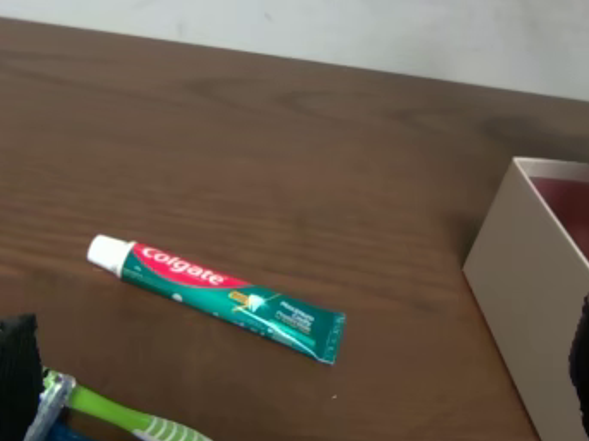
The in-plane displacement between the gripper axis and the green toothbrush amounts to 8.9 cm to the left and 13.8 cm down.
The distance from the fingertips to the tube at 301,326 is 21.1 cm.
